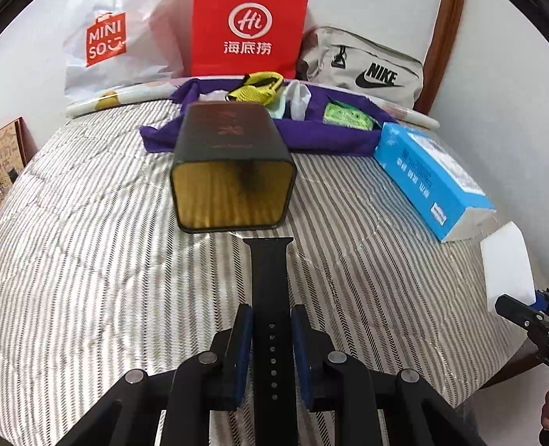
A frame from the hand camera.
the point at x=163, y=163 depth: 23.4 cm
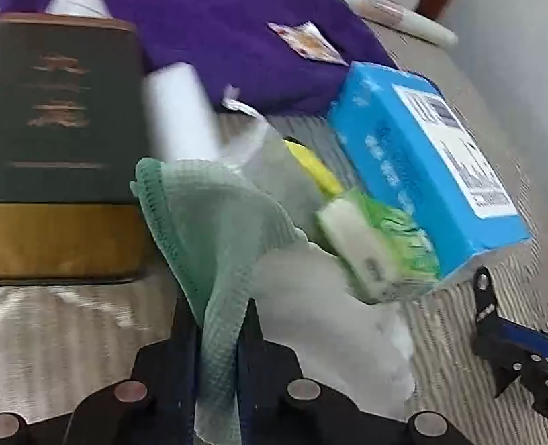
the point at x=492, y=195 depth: 24.8 cm
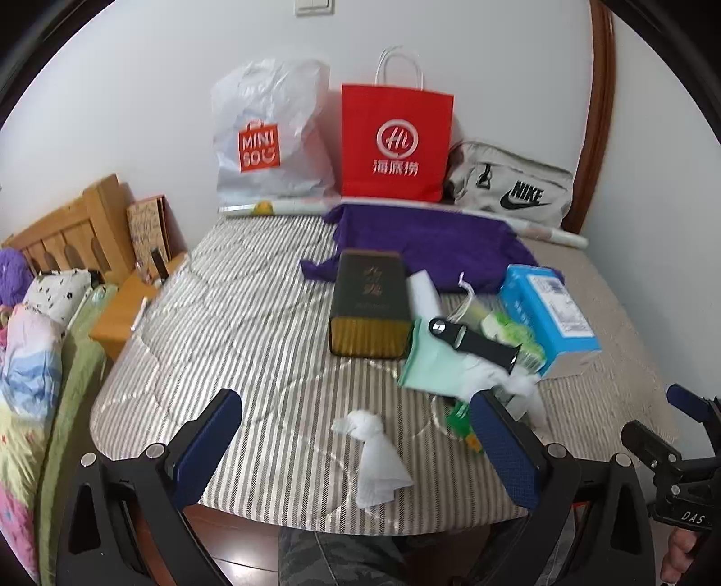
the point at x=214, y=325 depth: 31.9 cm
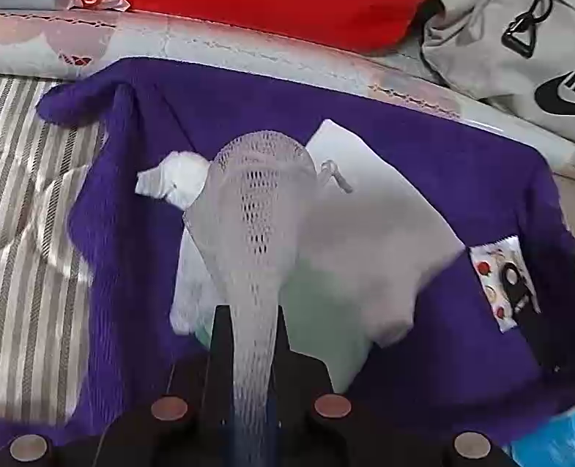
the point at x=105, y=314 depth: 15.8 cm
